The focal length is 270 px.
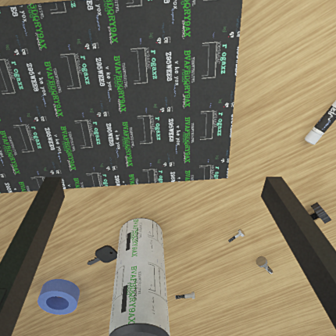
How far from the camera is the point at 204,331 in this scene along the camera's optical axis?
1.561 ft

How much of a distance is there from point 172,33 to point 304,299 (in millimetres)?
435

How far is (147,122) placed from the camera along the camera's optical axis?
9.54 inches

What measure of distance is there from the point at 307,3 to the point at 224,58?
84 mm

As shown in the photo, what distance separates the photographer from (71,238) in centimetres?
34.5

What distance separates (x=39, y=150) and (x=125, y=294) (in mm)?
154

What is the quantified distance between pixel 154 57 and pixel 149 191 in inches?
6.05

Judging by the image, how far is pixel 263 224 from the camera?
0.355 m

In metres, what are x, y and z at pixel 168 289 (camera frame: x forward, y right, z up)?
(0.411, 0.000, -0.179)

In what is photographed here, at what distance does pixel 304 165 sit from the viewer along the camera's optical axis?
31.2 centimetres

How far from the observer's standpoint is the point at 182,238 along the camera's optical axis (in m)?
0.359

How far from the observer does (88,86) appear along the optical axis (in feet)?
0.727

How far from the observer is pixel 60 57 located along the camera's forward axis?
20.8cm

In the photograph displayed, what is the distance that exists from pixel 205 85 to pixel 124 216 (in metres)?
0.185

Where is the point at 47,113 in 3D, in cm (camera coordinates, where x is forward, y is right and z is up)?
(23.0, -10.4, 4.8)

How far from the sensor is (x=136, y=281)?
256 millimetres

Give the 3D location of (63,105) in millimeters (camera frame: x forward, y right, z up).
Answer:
(228, -89, 53)
